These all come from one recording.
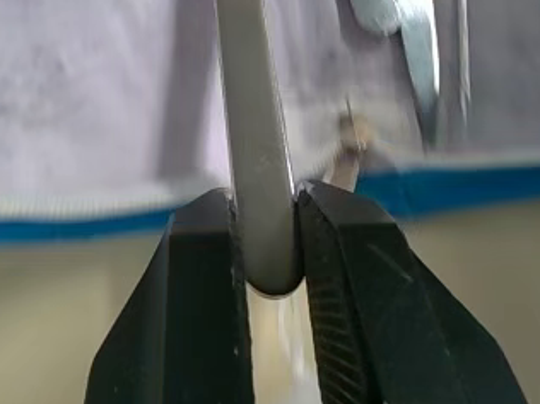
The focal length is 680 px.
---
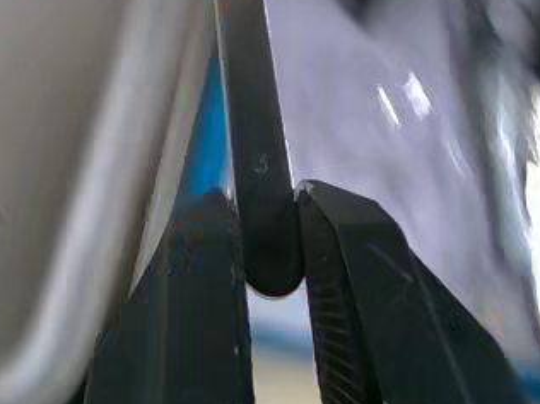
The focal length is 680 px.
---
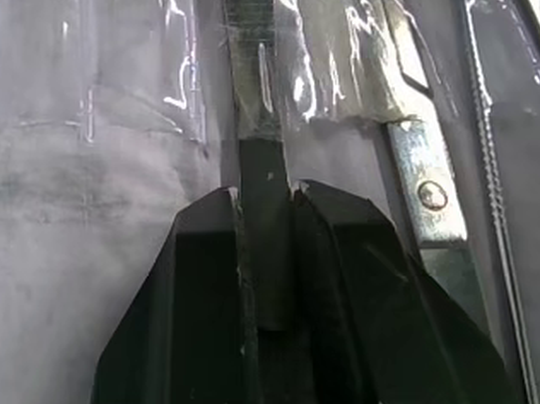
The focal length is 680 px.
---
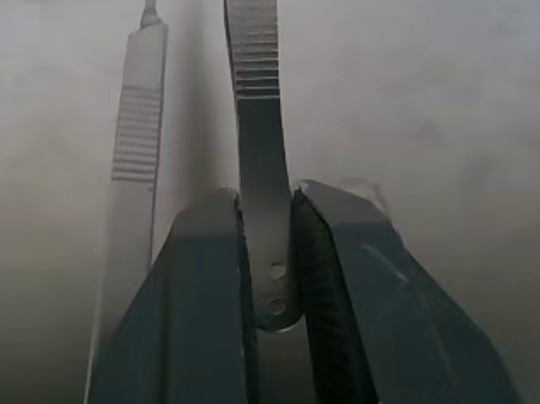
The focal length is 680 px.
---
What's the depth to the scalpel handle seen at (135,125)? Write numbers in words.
Five inches

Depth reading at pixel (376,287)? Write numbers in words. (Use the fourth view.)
Three inches

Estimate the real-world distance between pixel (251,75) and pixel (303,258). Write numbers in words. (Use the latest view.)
One inch

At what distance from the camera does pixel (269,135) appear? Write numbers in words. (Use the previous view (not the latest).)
Four inches

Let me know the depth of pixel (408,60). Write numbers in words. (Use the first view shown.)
Six inches

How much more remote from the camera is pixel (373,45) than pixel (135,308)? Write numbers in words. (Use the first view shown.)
Three inches

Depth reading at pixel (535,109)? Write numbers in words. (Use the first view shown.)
Six inches

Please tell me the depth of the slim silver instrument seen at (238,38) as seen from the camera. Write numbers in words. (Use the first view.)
Four inches

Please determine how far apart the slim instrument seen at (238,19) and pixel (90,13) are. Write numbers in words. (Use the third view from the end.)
Six inches

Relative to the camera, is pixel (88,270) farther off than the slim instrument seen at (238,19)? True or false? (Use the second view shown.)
True

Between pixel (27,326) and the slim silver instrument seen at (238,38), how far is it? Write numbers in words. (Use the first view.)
Three inches

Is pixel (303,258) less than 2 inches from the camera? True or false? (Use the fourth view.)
False

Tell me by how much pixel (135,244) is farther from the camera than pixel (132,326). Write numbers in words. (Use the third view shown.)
One inch

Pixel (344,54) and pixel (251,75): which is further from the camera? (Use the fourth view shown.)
Pixel (344,54)

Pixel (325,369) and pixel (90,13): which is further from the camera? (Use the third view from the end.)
Pixel (90,13)

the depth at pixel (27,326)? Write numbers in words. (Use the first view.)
Five inches

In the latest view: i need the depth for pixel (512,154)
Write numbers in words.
Six inches

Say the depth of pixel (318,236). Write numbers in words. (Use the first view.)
Three inches

